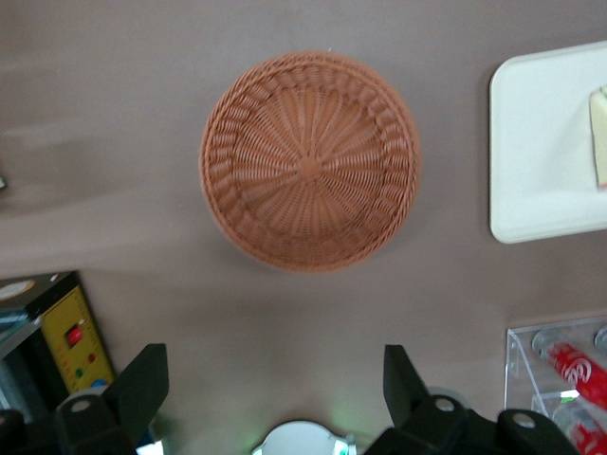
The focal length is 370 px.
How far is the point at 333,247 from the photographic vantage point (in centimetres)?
55.2

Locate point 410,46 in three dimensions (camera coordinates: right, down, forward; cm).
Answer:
(13.9, -24.8, 48.9)

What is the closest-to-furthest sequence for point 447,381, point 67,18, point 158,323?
point 67,18
point 158,323
point 447,381

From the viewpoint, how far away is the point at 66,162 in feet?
1.763

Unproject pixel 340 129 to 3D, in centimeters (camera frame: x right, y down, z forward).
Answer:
(4.8, -14.3, 51.0)

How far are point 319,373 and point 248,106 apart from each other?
46.7cm

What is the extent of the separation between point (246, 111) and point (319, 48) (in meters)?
0.129

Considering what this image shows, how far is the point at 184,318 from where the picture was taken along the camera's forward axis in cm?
62.4

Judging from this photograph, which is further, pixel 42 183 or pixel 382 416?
pixel 382 416

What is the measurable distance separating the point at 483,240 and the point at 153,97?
537mm

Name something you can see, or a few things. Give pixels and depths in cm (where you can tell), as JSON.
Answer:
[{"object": "yellow-fronted appliance", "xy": [71, 336], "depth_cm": 55.6}, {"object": "tray", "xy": [541, 161], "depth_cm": 53.9}, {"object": "sandwich", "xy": [600, 132]}, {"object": "basket", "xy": [309, 161], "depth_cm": 52.6}]

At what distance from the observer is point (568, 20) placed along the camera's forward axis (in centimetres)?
48.0

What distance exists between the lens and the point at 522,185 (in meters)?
0.551

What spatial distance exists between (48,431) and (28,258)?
0.614 meters

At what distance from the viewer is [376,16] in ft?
1.566

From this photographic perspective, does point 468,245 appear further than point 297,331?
No

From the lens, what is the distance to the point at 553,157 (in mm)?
538

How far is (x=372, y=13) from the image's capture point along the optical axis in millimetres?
477
